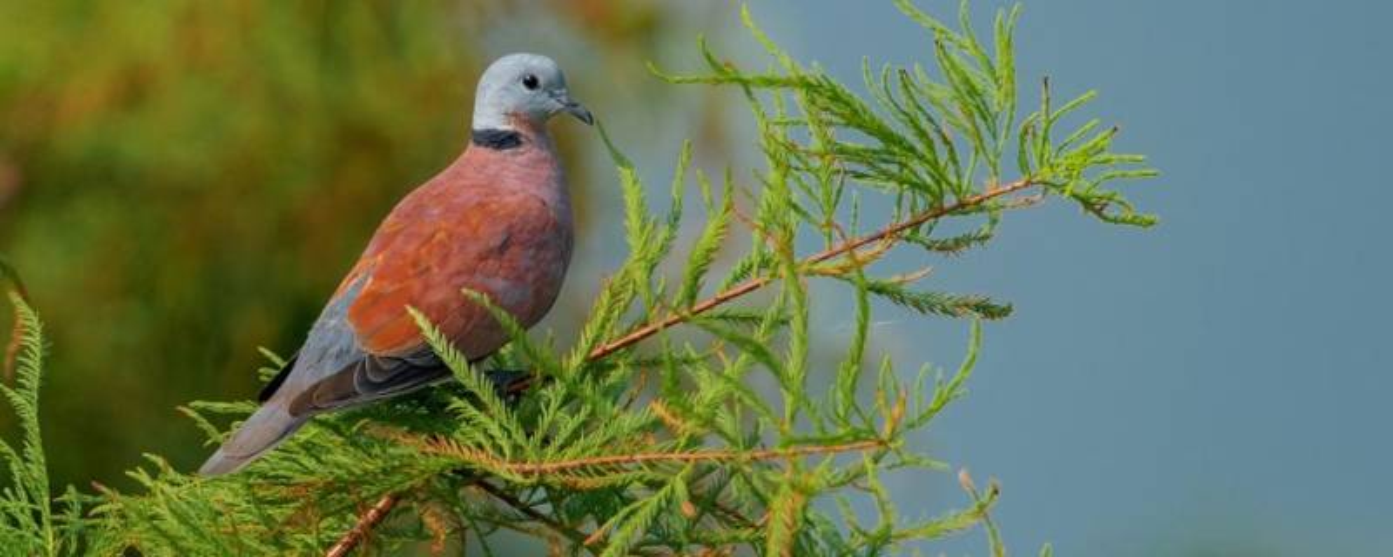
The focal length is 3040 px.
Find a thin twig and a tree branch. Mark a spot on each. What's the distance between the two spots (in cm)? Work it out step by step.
Thin twig: pixel (641, 456), depth ≈ 118.5 cm
Tree branch: pixel (807, 260), depth ≈ 128.1 cm
Offset in the image plane ≈ 10.3 cm
Depth offset = 128.1 - 118.5 = 9.6 cm
Distance = √(offset in the image plane² + depth offset²) = √(10.3² + 9.6²) = 14.1 cm
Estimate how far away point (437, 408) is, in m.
1.392
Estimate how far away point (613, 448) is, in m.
1.216
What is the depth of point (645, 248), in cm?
127.3
